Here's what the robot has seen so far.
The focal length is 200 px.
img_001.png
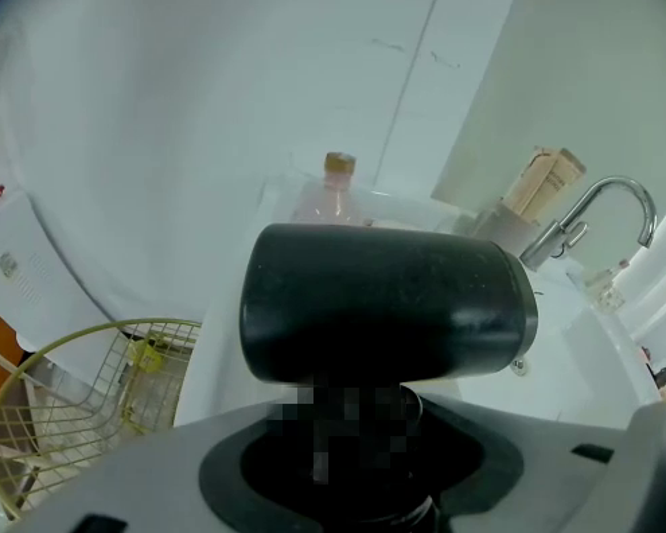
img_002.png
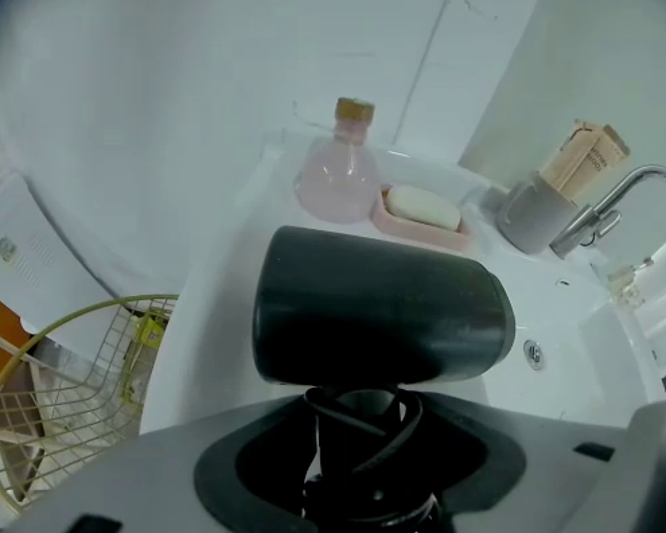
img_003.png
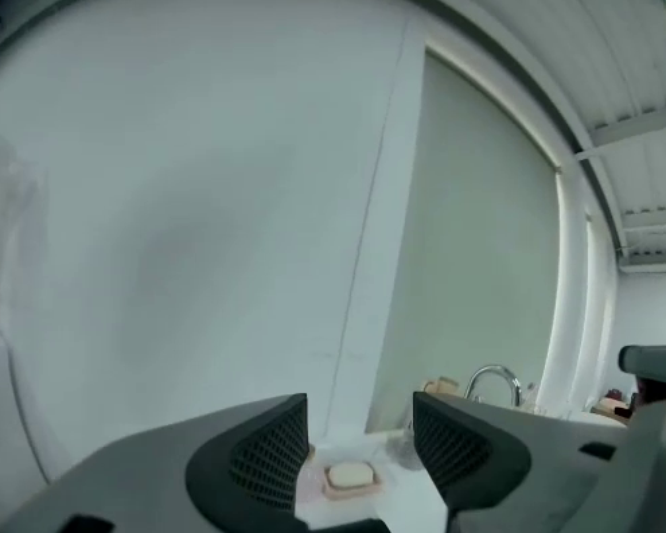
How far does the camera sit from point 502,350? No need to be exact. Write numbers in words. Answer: Seventy-three centimetres.
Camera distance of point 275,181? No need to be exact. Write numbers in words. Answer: Forty centimetres.
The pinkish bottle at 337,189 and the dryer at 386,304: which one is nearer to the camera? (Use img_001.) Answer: The dryer.
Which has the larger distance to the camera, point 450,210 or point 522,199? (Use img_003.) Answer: Point 522,199.
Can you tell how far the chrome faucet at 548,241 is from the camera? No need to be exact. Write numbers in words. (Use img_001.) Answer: Thirty-four centimetres.
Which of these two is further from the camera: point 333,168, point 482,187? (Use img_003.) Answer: Point 482,187.
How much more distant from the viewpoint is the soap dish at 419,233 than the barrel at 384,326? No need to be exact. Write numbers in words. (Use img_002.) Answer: Twelve centimetres.
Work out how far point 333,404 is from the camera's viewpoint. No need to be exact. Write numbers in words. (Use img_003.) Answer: Thirty-seven centimetres.
